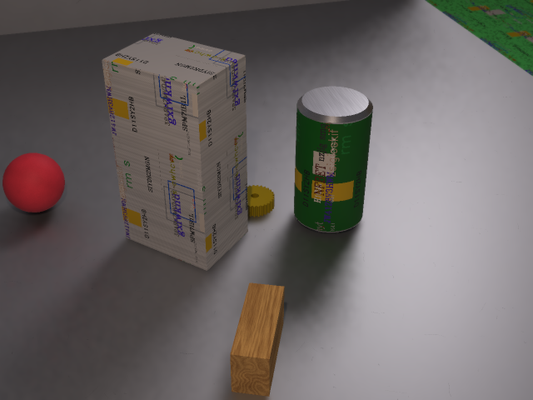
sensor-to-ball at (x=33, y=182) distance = 0.66 m
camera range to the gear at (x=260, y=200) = 0.69 m
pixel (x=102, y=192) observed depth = 0.72 m
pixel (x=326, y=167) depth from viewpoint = 0.62 m
